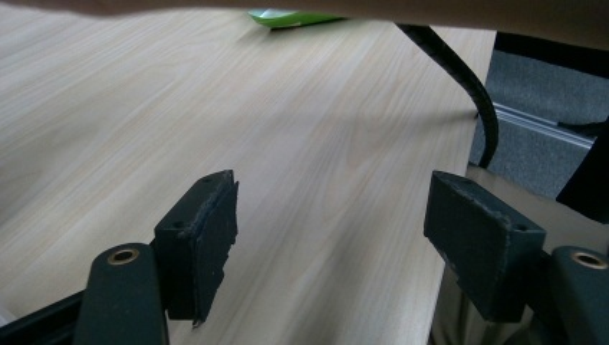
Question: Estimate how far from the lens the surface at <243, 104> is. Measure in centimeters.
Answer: 23.6 centimeters.

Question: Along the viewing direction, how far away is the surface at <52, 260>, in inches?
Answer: That's 6.2 inches.

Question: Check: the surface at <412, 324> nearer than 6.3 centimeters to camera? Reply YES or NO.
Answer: NO

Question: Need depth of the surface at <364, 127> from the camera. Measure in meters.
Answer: It's roughly 0.227 meters from the lens.

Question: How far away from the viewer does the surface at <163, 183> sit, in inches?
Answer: Maybe 7.5 inches.

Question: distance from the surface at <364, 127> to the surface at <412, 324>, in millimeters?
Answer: I'd say 132 millimeters.

